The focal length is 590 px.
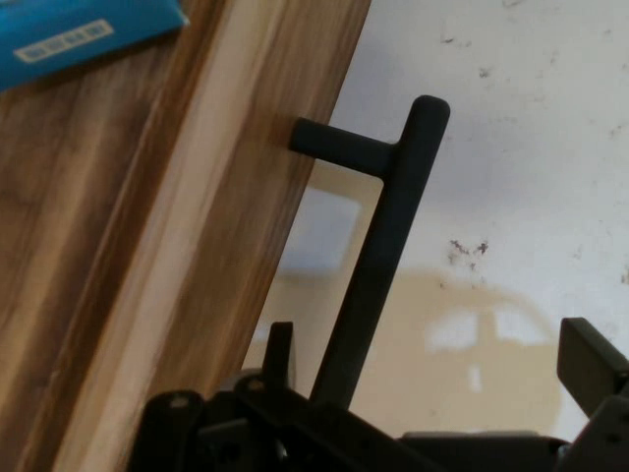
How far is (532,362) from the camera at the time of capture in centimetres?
26.9

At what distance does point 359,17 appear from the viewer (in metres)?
0.29

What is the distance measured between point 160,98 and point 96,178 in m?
0.03

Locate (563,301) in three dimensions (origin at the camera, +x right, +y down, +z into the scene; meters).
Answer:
(0.112, 0.030, 0.270)

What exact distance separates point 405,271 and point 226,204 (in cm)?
12.3

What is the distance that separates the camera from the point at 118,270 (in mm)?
170

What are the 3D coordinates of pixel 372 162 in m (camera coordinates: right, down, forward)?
(0.022, -0.027, 0.224)

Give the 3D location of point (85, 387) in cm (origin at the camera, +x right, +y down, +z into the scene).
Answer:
(-6.6, 4.4, 17.3)

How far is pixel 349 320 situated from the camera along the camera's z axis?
21.8cm

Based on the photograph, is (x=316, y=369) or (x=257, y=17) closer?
(x=257, y=17)

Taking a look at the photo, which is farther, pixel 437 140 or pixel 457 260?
pixel 457 260

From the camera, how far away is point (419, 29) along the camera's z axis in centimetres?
30.0

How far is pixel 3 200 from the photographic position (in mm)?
171

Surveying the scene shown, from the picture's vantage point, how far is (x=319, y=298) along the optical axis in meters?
0.29

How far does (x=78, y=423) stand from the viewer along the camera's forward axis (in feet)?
0.57

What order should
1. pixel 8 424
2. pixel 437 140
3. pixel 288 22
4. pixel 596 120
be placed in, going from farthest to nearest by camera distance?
pixel 596 120, pixel 437 140, pixel 288 22, pixel 8 424

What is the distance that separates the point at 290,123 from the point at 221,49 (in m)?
0.06

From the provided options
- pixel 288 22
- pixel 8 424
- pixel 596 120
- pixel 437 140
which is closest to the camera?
pixel 8 424

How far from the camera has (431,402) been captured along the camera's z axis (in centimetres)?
27.5

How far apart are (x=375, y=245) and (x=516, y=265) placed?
93 millimetres

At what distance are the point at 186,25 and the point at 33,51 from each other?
39mm

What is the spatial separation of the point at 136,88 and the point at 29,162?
37mm

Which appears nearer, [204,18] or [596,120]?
[204,18]
